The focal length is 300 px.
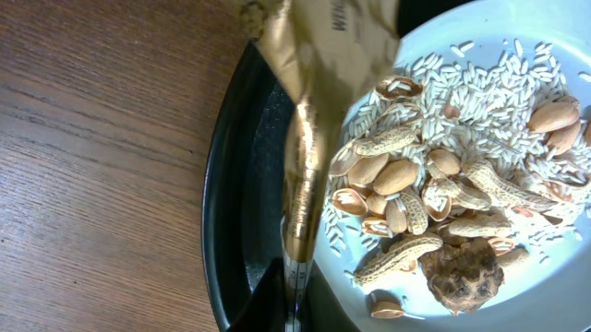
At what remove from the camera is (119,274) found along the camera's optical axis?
162mm

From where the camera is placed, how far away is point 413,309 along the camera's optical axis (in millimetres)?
172

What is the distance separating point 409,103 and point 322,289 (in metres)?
0.097

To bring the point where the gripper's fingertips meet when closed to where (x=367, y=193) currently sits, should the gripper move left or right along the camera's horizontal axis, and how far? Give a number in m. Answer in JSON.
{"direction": "right", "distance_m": 0.036}

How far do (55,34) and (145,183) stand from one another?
76 mm

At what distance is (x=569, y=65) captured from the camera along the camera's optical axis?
0.136 meters

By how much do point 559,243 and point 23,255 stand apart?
0.951 ft

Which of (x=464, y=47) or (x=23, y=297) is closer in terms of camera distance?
(x=464, y=47)

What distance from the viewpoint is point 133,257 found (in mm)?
160

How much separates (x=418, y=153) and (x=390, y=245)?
0.051 metres

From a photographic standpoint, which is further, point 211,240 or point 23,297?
point 23,297

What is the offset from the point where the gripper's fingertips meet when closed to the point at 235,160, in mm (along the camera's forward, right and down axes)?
(39, -26, -36)

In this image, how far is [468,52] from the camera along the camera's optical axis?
132 millimetres

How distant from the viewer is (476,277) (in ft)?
0.476

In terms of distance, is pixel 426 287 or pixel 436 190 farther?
pixel 426 287

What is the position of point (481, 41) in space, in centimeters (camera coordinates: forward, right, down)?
(13.1, 8.2, -5.5)

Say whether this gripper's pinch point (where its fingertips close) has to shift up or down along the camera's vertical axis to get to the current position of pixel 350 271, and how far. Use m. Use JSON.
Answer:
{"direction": "down", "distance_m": 0.023}

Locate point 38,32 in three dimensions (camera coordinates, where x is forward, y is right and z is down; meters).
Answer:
(0.130, -0.113, -0.059)

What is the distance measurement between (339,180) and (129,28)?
117 mm

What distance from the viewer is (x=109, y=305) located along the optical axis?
167 mm

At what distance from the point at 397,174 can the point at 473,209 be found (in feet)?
0.152

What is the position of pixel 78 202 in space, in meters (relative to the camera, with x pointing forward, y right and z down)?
(0.150, -0.111, 0.018)

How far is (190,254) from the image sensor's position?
0.162m

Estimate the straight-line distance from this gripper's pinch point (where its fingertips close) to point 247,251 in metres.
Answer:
0.065

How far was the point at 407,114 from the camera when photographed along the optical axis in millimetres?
136
